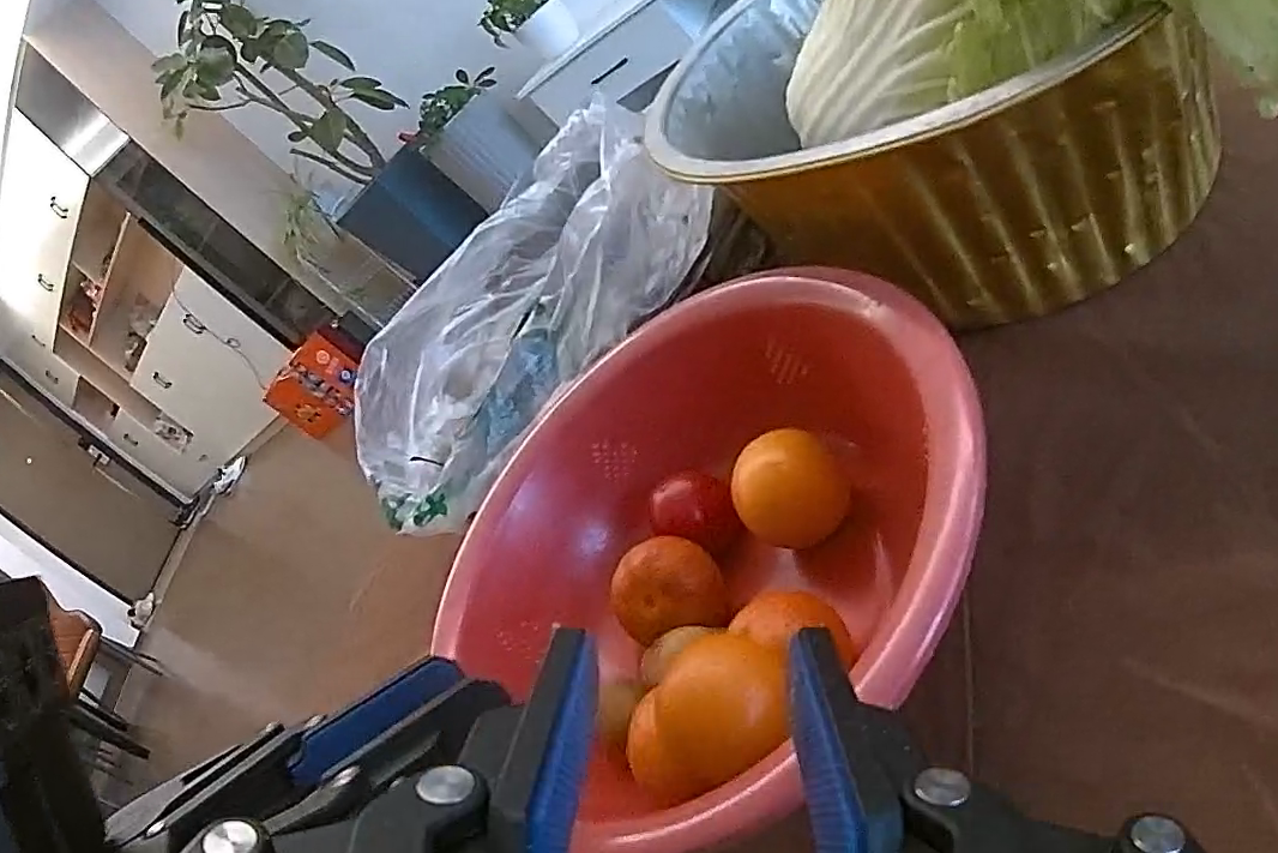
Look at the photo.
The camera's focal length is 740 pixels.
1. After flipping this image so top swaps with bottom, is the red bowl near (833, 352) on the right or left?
right
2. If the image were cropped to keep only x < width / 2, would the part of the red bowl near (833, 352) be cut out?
yes
